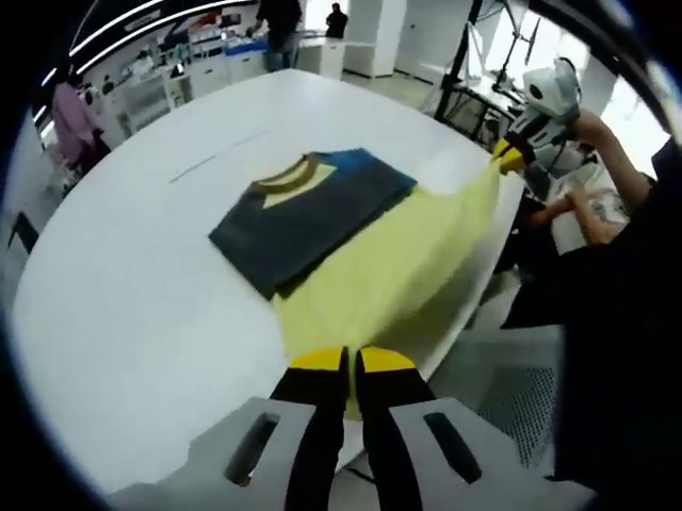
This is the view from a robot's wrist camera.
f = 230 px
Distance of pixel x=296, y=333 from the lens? approximately 0.237 m
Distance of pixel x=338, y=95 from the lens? approximately 0.644 m
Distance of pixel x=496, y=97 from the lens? approximately 0.600 m
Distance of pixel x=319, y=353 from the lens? approximately 0.099 m
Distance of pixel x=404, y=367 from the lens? approximately 0.086 m
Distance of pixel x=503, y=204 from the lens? approximately 0.419 m
